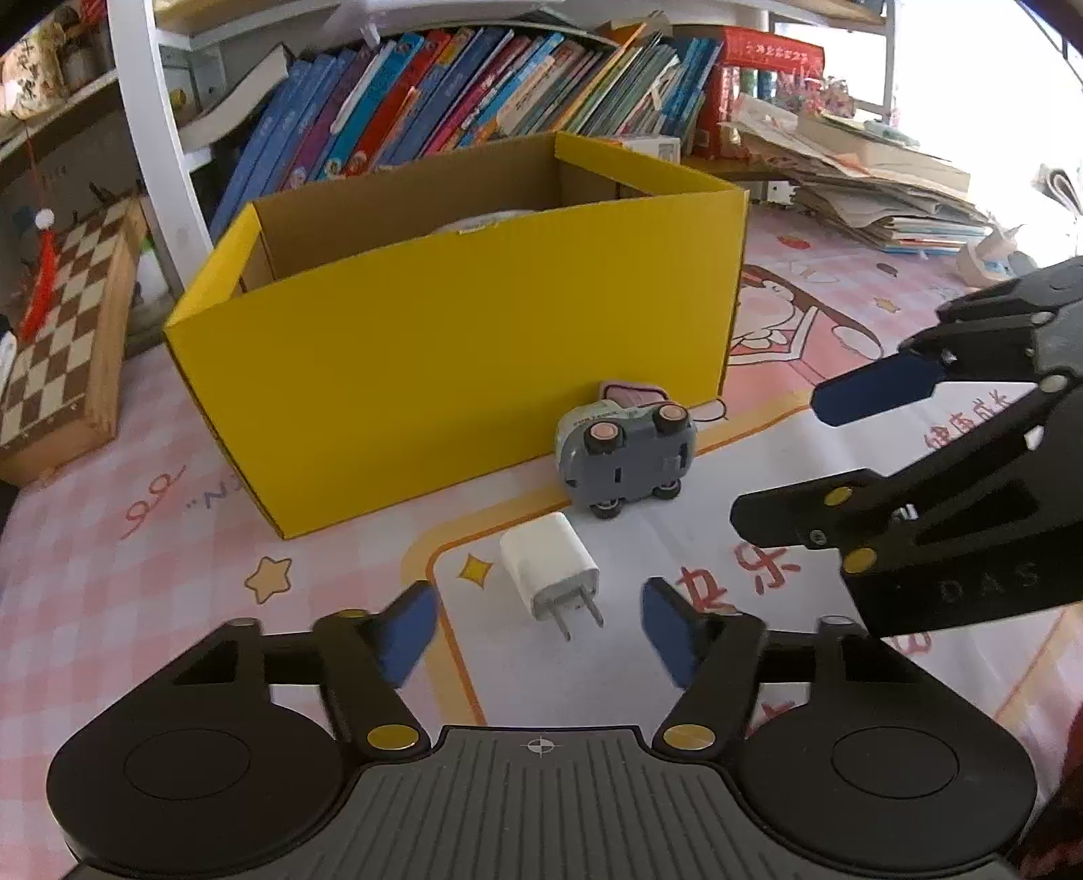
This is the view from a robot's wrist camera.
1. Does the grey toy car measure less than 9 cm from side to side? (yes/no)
Yes.
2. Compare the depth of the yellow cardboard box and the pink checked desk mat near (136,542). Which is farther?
The pink checked desk mat.
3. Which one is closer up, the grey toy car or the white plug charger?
The white plug charger.
